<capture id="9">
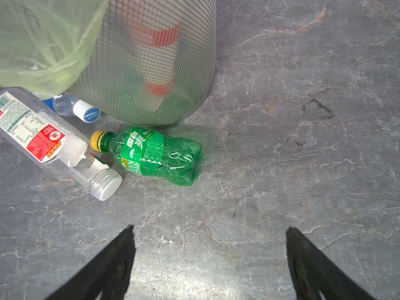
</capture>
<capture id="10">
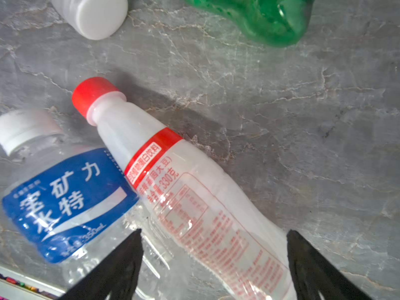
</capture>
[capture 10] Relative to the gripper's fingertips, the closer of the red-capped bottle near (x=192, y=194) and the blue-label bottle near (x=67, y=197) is the red-capped bottle.
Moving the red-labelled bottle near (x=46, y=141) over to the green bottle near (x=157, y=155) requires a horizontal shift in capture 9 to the right.
